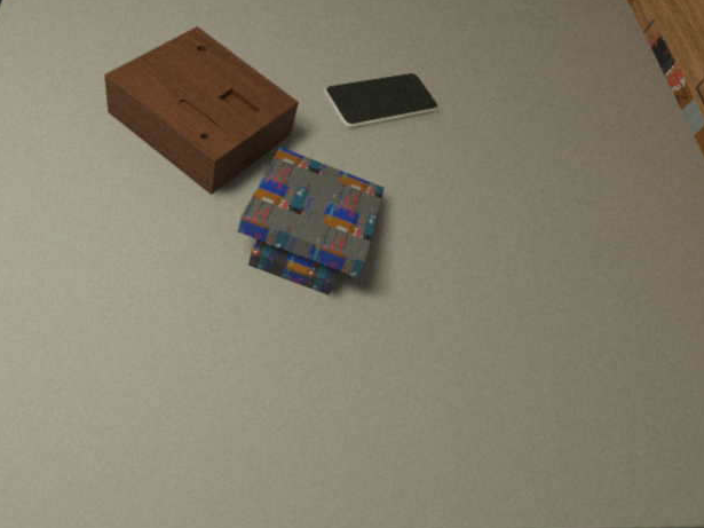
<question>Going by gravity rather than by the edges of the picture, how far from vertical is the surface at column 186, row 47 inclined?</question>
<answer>90 degrees</answer>
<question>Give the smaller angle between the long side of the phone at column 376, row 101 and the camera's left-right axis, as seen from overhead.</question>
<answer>28 degrees</answer>
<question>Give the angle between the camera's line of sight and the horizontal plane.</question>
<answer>54 degrees</answer>
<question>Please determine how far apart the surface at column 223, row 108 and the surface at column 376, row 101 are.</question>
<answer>21.6 cm</answer>
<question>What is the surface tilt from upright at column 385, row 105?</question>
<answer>90 degrees</answer>
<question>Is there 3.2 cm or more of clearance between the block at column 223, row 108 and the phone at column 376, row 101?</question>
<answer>yes</answer>
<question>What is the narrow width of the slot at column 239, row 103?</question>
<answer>2.2 cm</answer>
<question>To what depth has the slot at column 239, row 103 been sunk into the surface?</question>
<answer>0.8 cm</answer>
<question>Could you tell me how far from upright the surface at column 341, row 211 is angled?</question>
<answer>76 degrees</answer>
